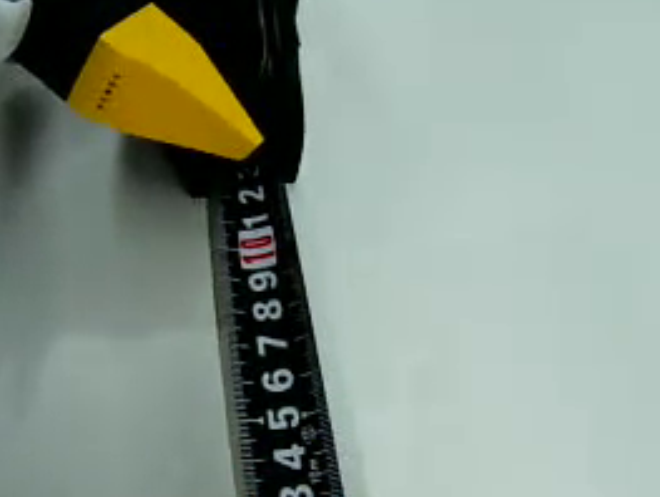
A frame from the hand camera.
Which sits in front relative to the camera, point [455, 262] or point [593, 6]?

point [455, 262]

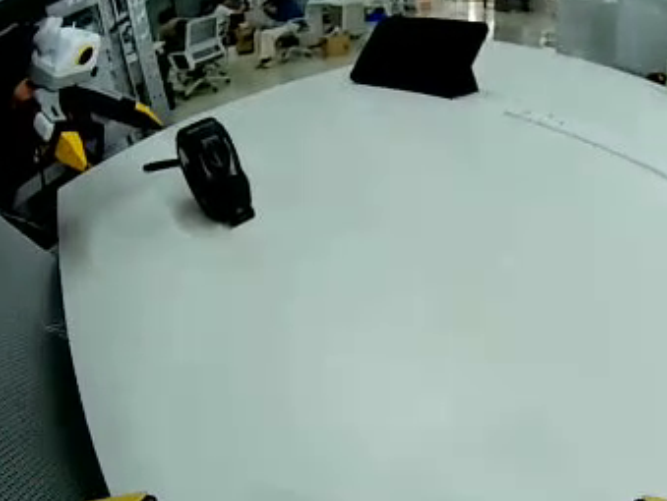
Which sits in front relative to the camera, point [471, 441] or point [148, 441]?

point [471, 441]

